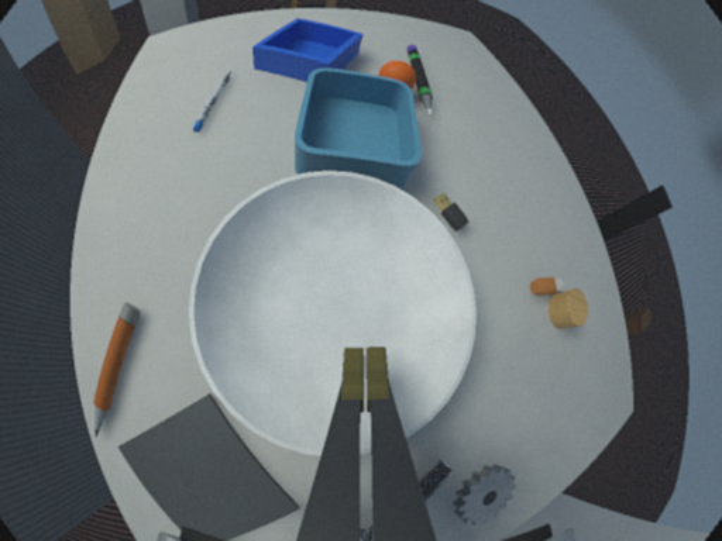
Q1. Please tell me the depth of point (530,364) as seen from the camera. [millimetres]
A1. ~197 mm

Q2. Please tell me the depth of the plug @ (546,286) as seen from the camera. [millimetres]
A2. ~205 mm

Q3. Please tell me the depth of the cylinder @ (568,309) as seen from the camera. [millimetres]
A3. ~190 mm

